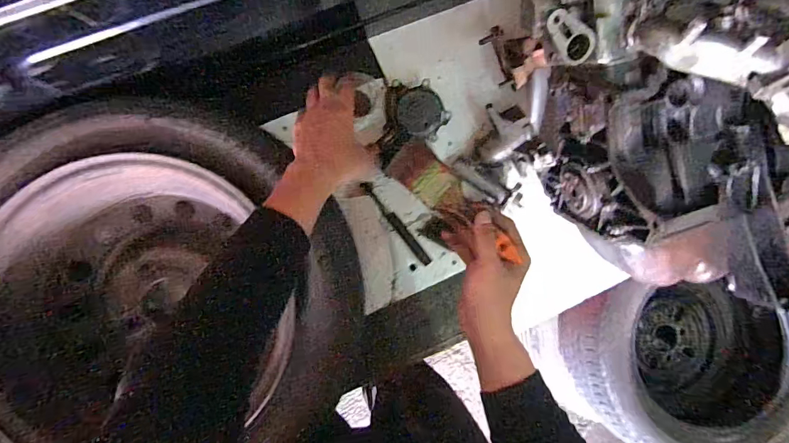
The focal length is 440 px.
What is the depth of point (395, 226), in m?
0.724
